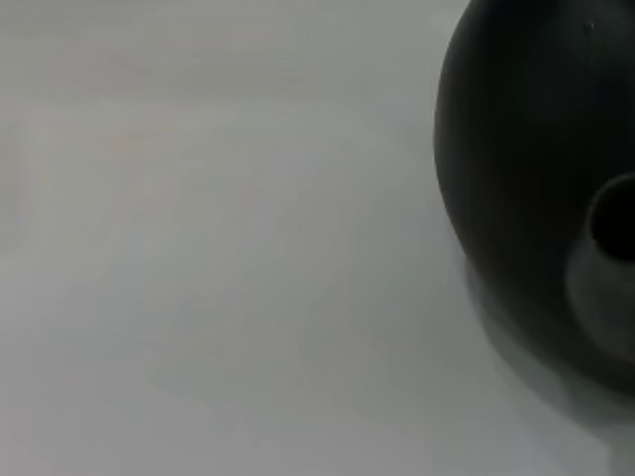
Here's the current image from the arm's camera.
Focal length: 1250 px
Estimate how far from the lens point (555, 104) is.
226 mm
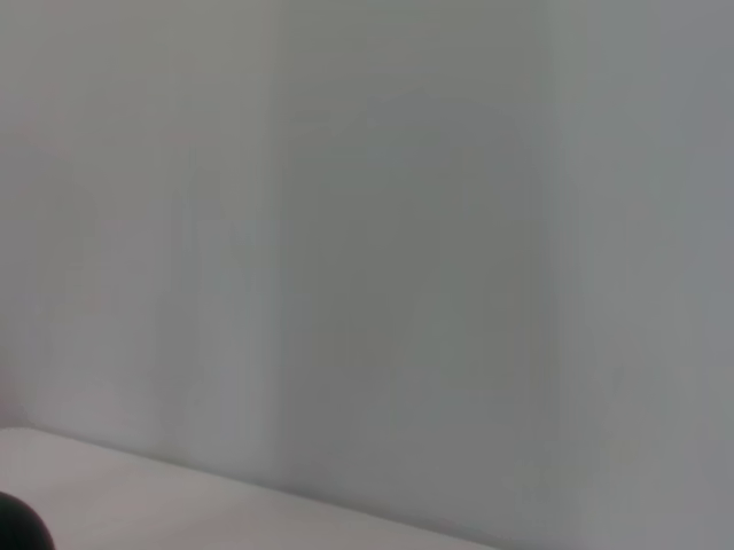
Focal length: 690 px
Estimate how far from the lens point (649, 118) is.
435 mm
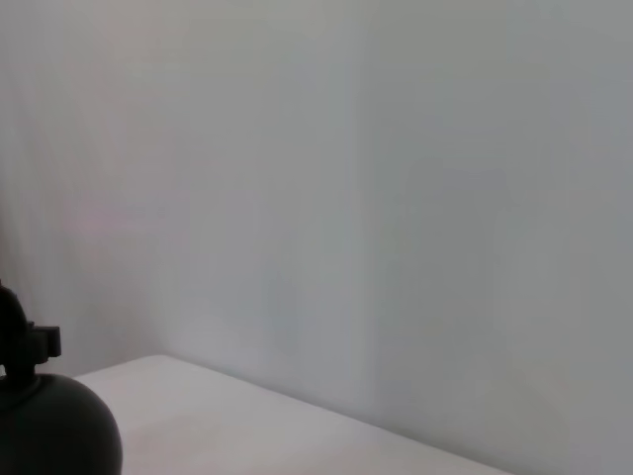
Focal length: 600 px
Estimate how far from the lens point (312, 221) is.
584 mm
